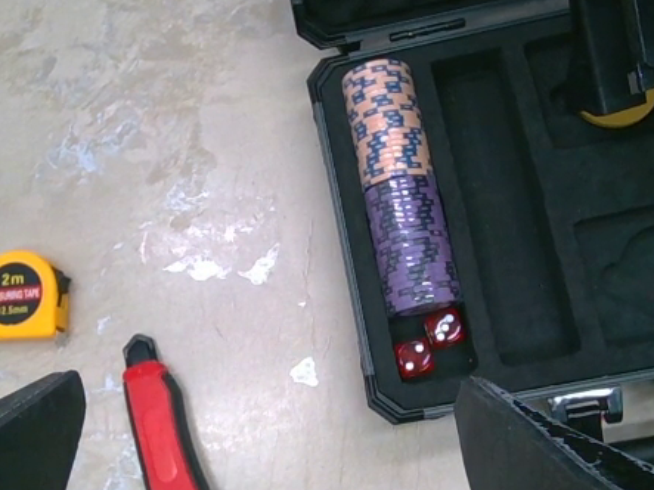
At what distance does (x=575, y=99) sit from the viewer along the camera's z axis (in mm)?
356

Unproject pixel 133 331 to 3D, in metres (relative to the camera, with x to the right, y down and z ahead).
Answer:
(-0.123, 0.055, 0.398)

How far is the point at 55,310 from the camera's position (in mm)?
386

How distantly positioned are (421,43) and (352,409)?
21.6cm

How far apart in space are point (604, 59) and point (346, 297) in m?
0.189

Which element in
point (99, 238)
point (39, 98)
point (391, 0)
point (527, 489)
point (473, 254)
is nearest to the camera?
point (527, 489)

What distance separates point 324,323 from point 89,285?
6.13 inches

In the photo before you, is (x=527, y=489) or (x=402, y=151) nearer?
(x=527, y=489)

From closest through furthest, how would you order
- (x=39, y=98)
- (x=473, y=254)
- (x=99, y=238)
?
(x=473, y=254) → (x=99, y=238) → (x=39, y=98)

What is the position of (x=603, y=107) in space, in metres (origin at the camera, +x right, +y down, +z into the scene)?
(0.124, -0.062, 0.295)

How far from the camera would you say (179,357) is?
15.43 inches

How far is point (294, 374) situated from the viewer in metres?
0.384

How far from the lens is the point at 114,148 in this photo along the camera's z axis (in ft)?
1.415

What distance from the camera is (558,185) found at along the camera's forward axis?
345 millimetres

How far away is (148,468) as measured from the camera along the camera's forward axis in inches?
14.07

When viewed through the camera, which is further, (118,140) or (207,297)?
(118,140)

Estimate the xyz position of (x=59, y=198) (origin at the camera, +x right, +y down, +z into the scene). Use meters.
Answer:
(-0.181, -0.031, 0.425)

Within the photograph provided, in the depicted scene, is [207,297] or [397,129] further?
[207,297]

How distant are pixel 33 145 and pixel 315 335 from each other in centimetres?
23.8

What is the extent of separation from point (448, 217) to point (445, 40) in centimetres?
10.6

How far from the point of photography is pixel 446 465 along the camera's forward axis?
14.32 inches

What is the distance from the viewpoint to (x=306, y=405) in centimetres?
37.9

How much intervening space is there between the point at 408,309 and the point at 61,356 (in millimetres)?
229
